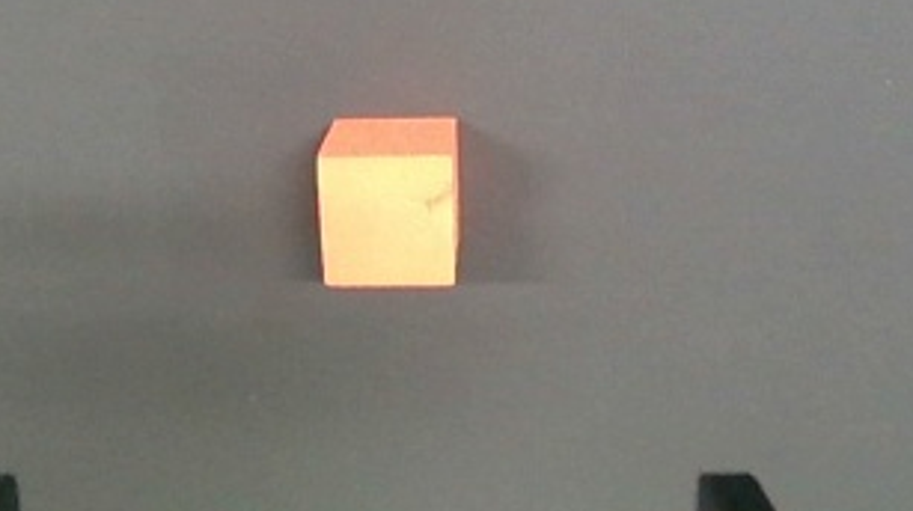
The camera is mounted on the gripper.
- the orange block near <388, 170> grasp width: 0.061 m
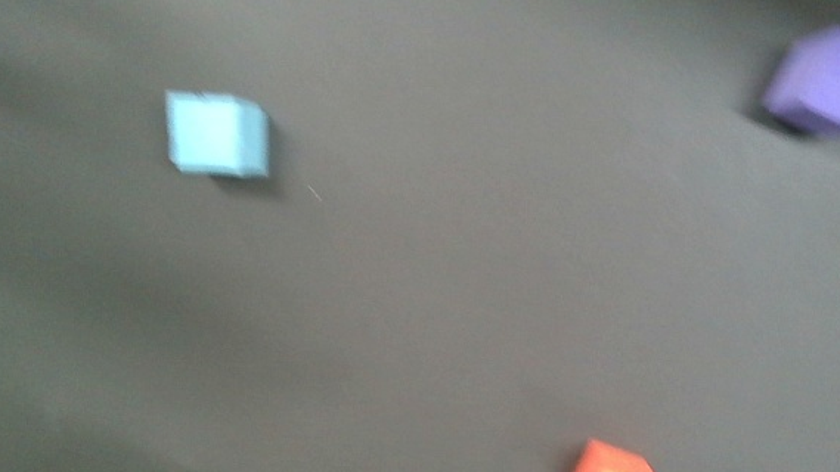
- the blue block near <219, 133> grasp width: 0.086 m
